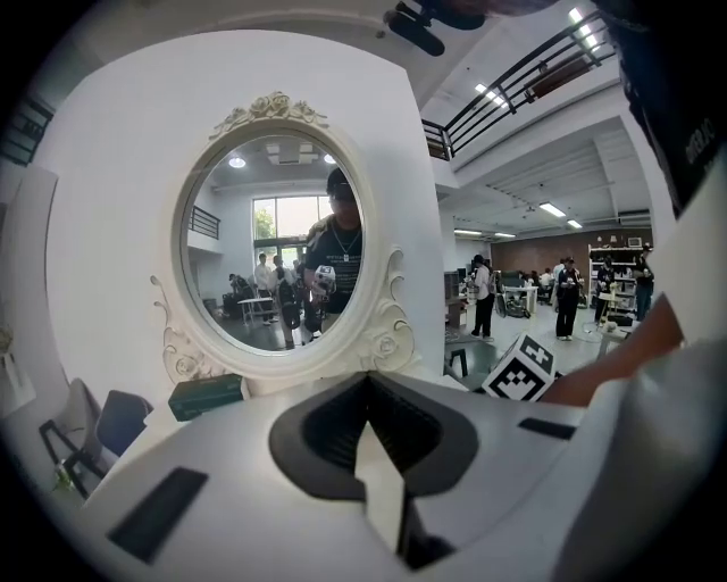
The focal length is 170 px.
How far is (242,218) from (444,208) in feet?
13.344

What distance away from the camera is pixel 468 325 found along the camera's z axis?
135.92 inches

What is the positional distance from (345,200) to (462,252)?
4.653 meters

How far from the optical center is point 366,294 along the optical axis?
1.245 feet

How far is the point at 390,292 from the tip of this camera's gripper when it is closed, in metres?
0.299

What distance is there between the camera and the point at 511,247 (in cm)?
417.5

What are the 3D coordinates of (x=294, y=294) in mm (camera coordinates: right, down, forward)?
(-162, 12, 385)

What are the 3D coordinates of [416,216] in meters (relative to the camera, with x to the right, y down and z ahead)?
(0.145, -0.204, 0.441)

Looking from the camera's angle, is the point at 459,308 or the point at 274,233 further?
the point at 459,308

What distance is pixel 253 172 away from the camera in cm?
32.7

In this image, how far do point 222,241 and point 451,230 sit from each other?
14.004 ft

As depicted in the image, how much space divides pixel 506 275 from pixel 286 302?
227.91 inches

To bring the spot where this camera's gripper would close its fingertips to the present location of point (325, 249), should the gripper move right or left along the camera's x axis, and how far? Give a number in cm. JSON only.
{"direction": "left", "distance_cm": 9.8}

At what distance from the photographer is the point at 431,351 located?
0.499 m

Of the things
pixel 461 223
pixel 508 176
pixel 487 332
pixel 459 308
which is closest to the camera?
pixel 508 176

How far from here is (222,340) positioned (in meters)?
0.325

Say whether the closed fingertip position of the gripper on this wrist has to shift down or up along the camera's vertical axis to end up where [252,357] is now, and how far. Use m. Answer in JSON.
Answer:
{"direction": "down", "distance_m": 0.105}

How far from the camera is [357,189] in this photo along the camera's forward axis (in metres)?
0.372

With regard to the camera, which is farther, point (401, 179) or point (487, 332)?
point (487, 332)

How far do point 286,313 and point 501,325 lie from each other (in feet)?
15.133

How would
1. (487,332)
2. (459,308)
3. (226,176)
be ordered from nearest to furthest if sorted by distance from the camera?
(226,176) < (487,332) < (459,308)

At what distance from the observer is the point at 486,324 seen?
290.7 centimetres

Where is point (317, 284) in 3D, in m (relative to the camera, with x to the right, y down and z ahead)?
(-0.109, -0.012, 0.394)

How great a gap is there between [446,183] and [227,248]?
285.0 cm

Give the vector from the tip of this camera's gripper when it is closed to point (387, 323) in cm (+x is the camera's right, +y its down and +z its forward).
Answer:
(5.1, 2.8, 30.0)

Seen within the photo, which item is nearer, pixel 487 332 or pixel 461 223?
pixel 487 332

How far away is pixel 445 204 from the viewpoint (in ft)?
10.154
